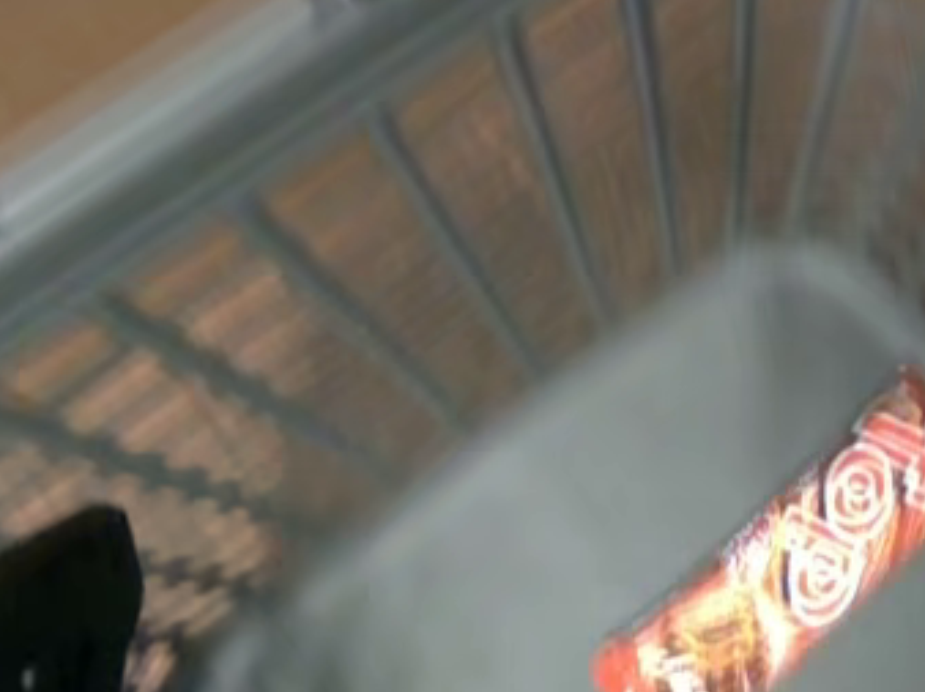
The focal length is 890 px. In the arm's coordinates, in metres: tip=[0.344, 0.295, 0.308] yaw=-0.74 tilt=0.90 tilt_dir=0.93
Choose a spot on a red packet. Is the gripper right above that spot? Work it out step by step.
Red packet: pixel (688, 668)
Spot straight below the gripper: (628, 636)
Offset right in the picture ~ 0.022 m
Offset up in the picture ~ -0.011 m
Picture right, in the arm's axes = (cos(yaw), sin(yaw)) = (cos(-0.74), sin(-0.74)) = (0.738, -0.674)
Picture up, in the arm's axes = (-sin(yaw), cos(yaw)) = (0.674, 0.738)
Move = offset right * picture right + offset up * picture up = 0.022 * (0.738, -0.674) + (-0.011) * (0.674, 0.738) = (0.009, -0.023) m
New position = tip + move = (0.344, 0.295) + (0.009, -0.023) = (0.353, 0.272) m
Distance to move = sqrt(0.009**2 + (-0.023)**2) = 0.025 m
Lined up (within 0.02 m)? 0.025 >= 0.02, so no
